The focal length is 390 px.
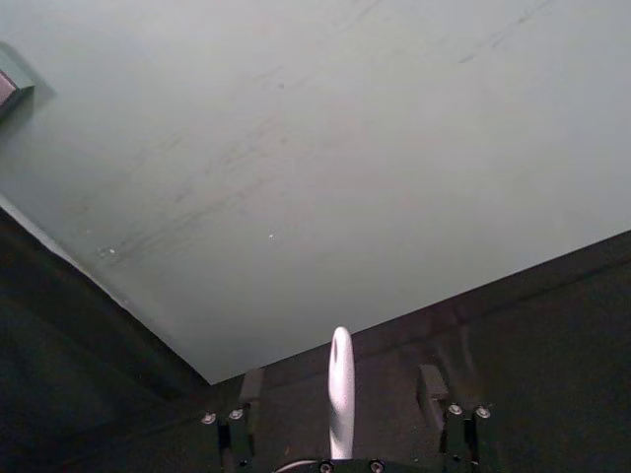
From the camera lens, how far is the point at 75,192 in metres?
0.76

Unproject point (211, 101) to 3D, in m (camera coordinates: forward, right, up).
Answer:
(0.631, -0.169, 0.222)

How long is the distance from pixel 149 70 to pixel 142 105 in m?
0.06

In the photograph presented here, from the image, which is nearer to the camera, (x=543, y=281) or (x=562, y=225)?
(x=543, y=281)

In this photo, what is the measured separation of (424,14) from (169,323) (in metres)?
0.82

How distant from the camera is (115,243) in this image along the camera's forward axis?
81.1cm

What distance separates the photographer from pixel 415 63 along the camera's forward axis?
570 mm

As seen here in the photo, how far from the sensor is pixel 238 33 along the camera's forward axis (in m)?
0.57

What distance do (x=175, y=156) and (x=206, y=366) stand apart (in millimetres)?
562

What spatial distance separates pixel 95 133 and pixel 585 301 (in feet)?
2.46

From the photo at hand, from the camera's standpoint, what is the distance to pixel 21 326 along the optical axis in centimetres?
78.0

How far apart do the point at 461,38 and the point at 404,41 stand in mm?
80

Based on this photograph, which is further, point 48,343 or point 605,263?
point 48,343

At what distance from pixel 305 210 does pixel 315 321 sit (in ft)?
0.92

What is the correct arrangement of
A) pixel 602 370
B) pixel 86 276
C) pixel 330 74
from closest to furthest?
pixel 602 370, pixel 330 74, pixel 86 276

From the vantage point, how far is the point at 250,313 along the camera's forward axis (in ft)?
2.86

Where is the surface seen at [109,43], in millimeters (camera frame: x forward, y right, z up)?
(600, -320, 302)

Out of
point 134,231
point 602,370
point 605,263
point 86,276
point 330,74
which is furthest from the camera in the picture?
point 86,276

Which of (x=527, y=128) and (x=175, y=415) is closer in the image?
(x=175, y=415)

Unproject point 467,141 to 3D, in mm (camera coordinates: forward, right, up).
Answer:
(621, 245, 154)

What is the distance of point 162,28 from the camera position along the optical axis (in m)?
0.58

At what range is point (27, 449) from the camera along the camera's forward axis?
763 mm

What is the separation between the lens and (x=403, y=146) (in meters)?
0.64
